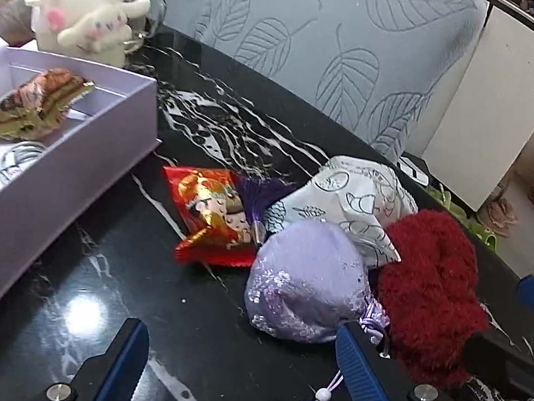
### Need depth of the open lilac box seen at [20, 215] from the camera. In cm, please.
Approximately 15.7 centimeters.

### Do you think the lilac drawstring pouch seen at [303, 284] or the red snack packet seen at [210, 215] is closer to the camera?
the lilac drawstring pouch

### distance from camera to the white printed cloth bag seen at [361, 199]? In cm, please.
Maybe 17.7 centimeters.

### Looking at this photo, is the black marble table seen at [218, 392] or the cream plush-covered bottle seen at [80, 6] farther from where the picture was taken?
The cream plush-covered bottle is deeper.

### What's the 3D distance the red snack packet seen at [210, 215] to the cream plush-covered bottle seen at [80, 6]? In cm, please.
About 23.3 centimeters, straight-line.

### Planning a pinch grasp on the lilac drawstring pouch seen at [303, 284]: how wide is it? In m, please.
I'd put it at 0.060 meters.

